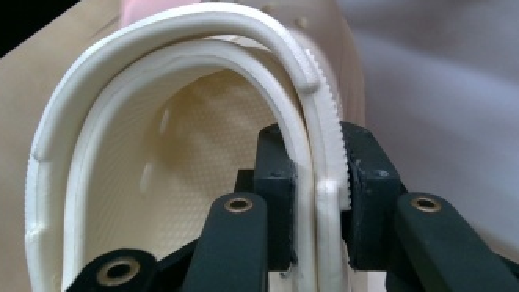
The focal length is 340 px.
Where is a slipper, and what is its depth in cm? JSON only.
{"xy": [217, 68], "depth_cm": 9.4}
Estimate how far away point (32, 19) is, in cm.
44.0
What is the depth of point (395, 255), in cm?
7.4
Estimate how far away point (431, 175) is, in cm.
19.7
